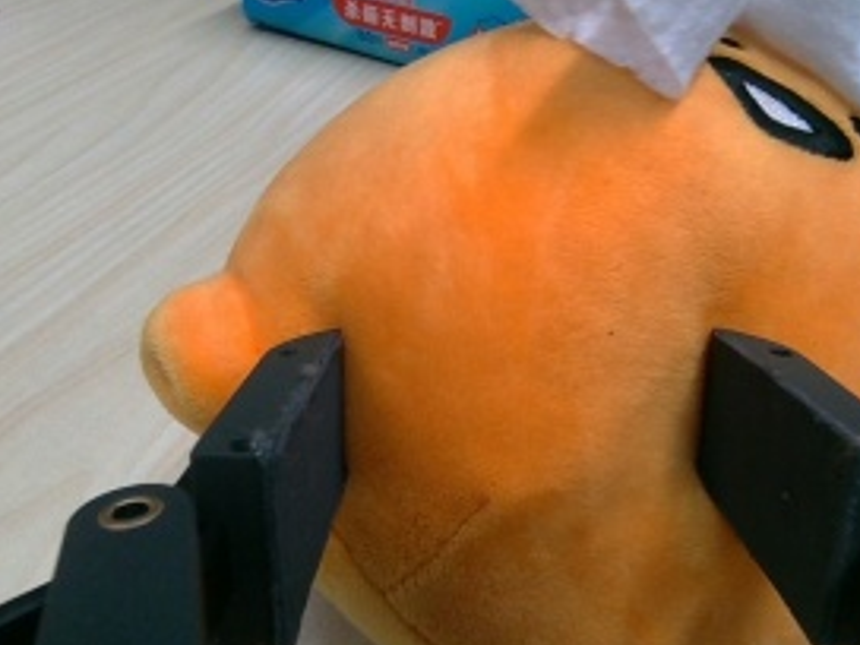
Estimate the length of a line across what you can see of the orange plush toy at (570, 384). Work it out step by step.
Physical size ≈ 12.1 cm
Edges: (355, 622), (835, 93)
Size in the image = √((835 − 355)² + (622 − 93)²) = 714 px
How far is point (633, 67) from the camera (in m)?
0.099
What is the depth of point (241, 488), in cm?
6.6
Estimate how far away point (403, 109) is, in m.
0.098
